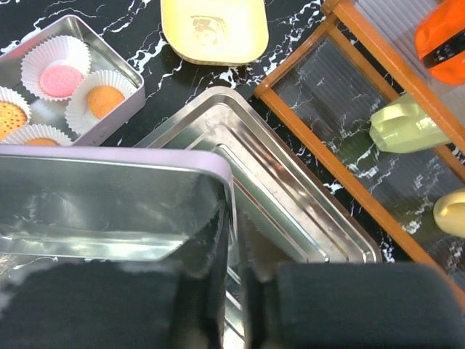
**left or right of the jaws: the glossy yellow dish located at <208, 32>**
Left

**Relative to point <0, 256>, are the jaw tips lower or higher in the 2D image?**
Higher

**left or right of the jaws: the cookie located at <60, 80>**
Left

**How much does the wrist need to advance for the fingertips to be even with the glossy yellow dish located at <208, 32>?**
34.1 centimetres

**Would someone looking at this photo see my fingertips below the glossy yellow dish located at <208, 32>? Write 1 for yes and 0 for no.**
1

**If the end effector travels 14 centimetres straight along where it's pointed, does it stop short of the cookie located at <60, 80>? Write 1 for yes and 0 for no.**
1

